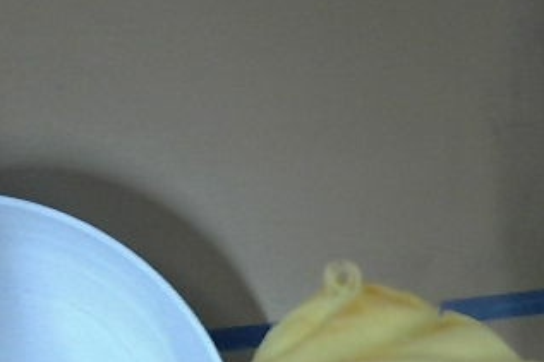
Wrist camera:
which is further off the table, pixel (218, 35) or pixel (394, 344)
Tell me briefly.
Pixel (394, 344) is higher.
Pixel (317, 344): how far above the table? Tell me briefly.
It's 180 millimeters up.
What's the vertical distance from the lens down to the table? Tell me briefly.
The camera is at 309 millimeters.
